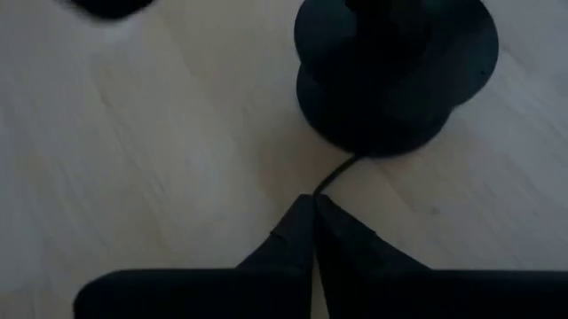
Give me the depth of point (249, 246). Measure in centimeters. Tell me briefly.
Around 9.2 centimetres.
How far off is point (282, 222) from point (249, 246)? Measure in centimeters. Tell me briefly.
About 1.8 centimetres apart.
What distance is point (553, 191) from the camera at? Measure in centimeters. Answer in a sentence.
It's 9.5 centimetres away.
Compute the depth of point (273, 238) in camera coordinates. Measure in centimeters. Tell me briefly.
Maybe 7.3 centimetres.
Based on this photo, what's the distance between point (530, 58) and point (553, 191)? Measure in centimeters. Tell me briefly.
About 5.3 centimetres apart.
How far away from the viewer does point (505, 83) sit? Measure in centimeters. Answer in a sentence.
It's 10.8 centimetres away.
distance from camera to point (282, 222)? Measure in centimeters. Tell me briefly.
Depth: 8.1 centimetres.
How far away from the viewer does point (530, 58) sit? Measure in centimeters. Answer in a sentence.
It's about 11.1 centimetres away.
